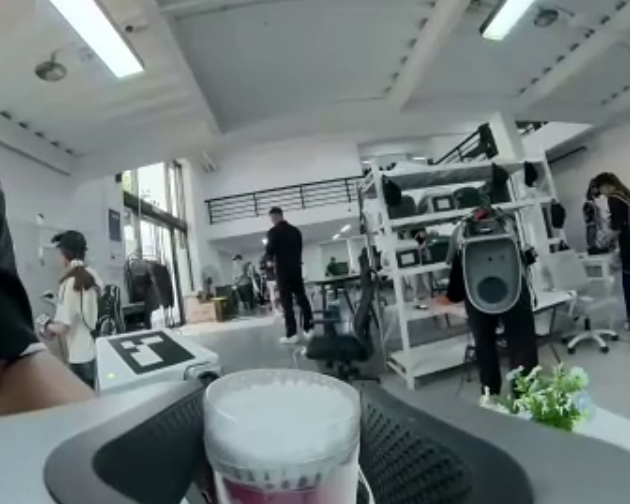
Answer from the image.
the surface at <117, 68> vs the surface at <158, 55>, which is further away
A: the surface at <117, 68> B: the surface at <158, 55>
B: the surface at <158, 55>
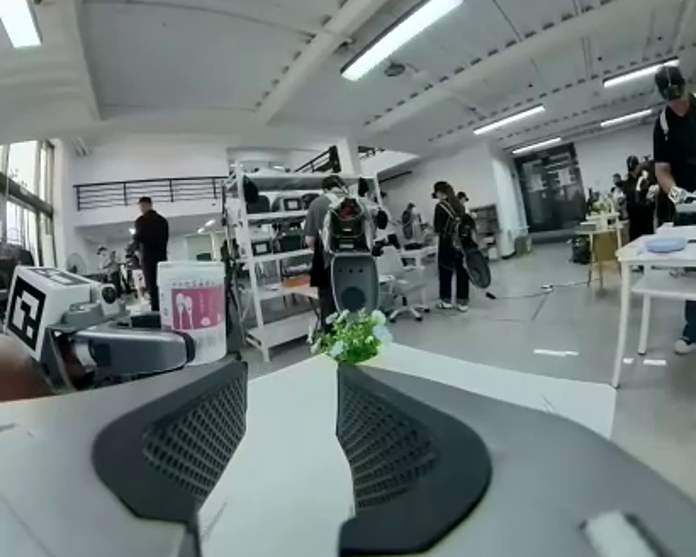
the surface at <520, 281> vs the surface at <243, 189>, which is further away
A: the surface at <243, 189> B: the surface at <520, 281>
B: the surface at <520, 281>
